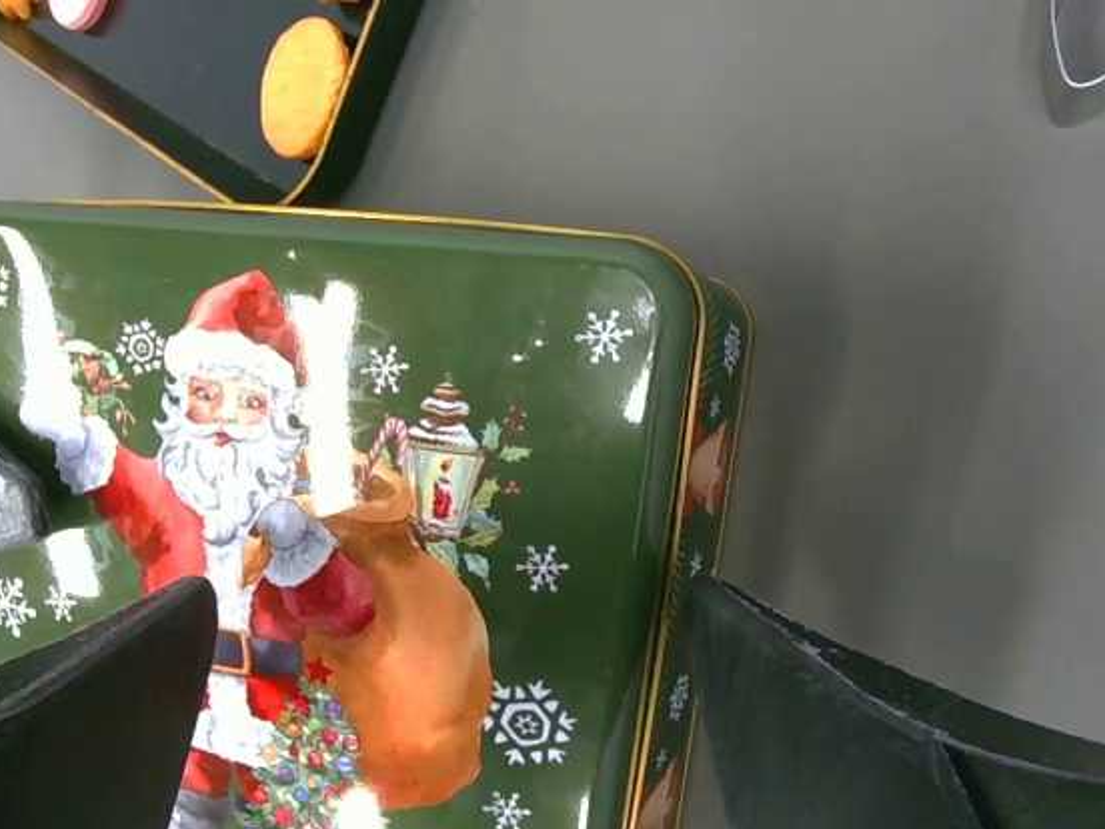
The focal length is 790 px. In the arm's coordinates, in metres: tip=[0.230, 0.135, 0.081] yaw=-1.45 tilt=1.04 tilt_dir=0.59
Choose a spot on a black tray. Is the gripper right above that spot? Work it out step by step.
Black tray: pixel (169, 71)
Going straight down, the gripper lands at: (448, 593)
Offset right in the picture ≈ -0.186 m
Offset up in the picture ≈ 0.184 m
Picture right, in the arm's axes = (cos(yaw), sin(yaw)) = (cos(-1.45), sin(-1.45)) = (0.121, -0.993)
Picture up, in the arm's axes = (-sin(yaw), cos(yaw)) = (0.993, 0.121)
Move = offset right · picture right + offset up · picture up = -0.186 · (0.121, -0.993) + 0.184 · (0.993, 0.121) = (0.160, 0.207) m
New position = tip + move = (0.230, 0.135) + (0.160, 0.207) = (0.390, 0.342) m
Distance to move = √(0.160² + 0.207²) = 0.262 m
Lined up (within 0.02 m)? 0.262 ≥ 0.02, so no
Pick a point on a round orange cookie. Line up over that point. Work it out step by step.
Round orange cookie: pixel (305, 69)
Going straight down, the gripper lands at: (448, 593)
Offset right in the picture ≈ -0.098 m
Offset up in the picture ≈ 0.153 m
Picture right, in the arm's axes = (cos(yaw), sin(yaw)) = (cos(-1.45), sin(-1.45)) = (0.121, -0.993)
Picture up, in the arm's axes = (-sin(yaw), cos(yaw)) = (0.993, 0.121)
Move = offset right · picture right + offset up · picture up = -0.098 · (0.121, -0.993) + 0.153 · (0.993, 0.121) = (0.140, 0.116) m
New position = tip + move = (0.230, 0.135) + (0.140, 0.116) = (0.370, 0.251) m
Distance to move = √(0.140² + 0.116²) = 0.182 m
Lined up before the move (within 0.02 m)? 0.182 ≥ 0.02, so no
